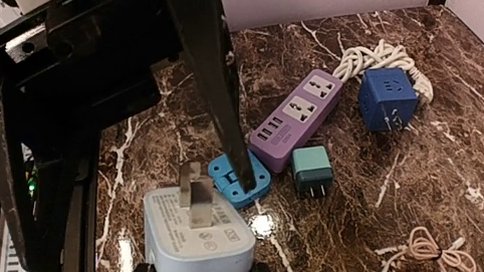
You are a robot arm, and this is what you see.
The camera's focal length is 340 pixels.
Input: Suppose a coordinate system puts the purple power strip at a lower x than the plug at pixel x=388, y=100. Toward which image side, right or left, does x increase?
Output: right
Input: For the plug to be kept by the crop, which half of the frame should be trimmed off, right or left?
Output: left
